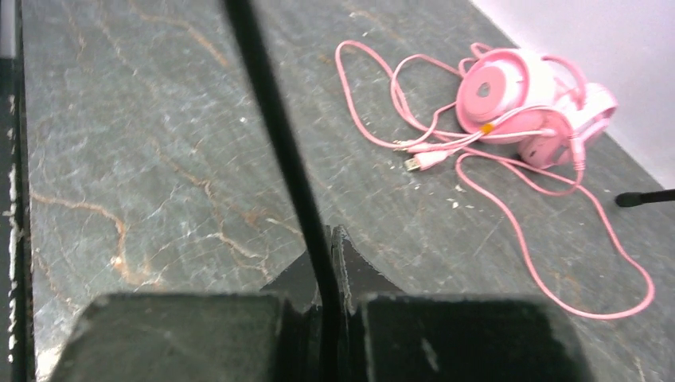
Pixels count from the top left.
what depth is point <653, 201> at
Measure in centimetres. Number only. 39.3
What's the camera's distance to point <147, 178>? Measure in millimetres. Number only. 261
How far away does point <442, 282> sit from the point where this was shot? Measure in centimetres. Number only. 28.5
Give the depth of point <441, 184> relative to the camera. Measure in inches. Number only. 13.9
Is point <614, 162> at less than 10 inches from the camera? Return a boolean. False
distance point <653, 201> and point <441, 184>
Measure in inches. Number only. 10.3
